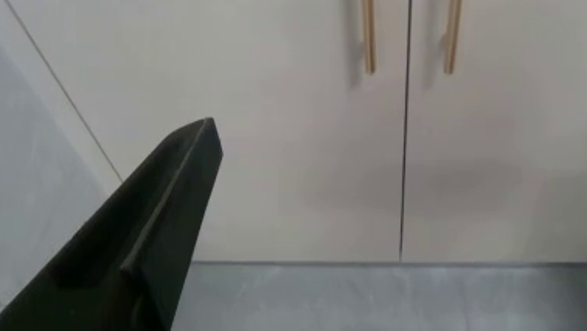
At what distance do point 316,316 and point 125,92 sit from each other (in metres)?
0.521

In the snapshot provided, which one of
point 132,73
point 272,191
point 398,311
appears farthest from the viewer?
point 398,311

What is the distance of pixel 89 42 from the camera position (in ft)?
1.749

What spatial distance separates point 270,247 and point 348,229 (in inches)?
5.34

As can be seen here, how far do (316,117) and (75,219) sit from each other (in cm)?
34.3

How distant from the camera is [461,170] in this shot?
2.114ft

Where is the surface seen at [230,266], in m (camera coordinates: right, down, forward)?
(-0.113, 0.188, 0.980)

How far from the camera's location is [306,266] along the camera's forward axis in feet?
3.163

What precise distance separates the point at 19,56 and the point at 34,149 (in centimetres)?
11.2

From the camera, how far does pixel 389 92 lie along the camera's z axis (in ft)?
1.804

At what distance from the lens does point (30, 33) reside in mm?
533

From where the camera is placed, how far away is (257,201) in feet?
2.394

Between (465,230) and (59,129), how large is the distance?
1.864ft

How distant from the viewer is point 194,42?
52.0cm

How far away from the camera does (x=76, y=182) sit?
2.276 ft

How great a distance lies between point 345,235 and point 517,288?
1.192 ft

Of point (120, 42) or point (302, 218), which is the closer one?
point (120, 42)

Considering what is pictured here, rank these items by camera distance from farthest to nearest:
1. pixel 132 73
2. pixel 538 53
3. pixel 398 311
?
pixel 398 311
pixel 132 73
pixel 538 53

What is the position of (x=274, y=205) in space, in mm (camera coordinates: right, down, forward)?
(-25, 57, 735)

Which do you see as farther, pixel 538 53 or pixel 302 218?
pixel 302 218

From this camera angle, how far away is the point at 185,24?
1.655 ft

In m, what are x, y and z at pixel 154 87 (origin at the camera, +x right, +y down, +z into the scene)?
(-0.147, -0.084, 0.573)
